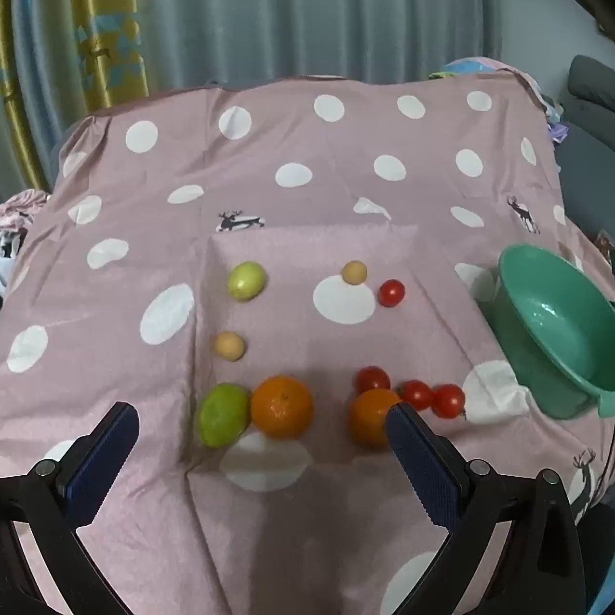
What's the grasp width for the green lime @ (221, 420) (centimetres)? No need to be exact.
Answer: 4 centimetres
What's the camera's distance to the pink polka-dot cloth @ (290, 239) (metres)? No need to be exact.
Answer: 0.35 metres
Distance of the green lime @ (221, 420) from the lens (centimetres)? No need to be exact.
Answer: 20 centimetres
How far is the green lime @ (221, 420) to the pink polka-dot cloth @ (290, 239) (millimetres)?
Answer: 231 millimetres
